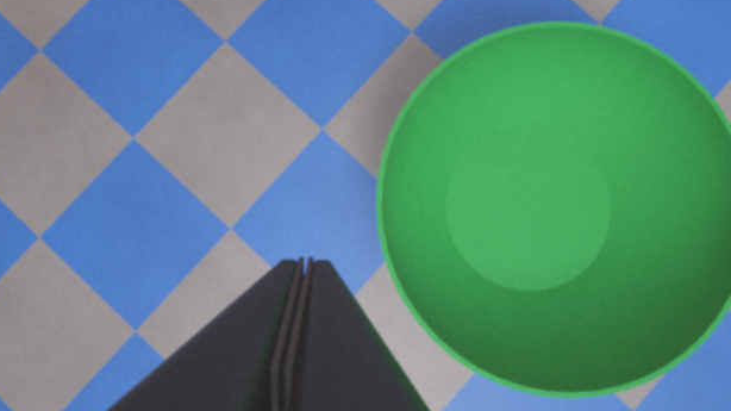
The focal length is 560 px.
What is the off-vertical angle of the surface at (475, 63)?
around 24°
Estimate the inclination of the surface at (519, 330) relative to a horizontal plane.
around 47°
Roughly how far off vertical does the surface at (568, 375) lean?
around 21°
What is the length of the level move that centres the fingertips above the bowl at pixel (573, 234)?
around 85 mm
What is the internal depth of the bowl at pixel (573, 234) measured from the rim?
around 42 mm
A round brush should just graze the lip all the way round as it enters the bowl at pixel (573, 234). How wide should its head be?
around 128 mm
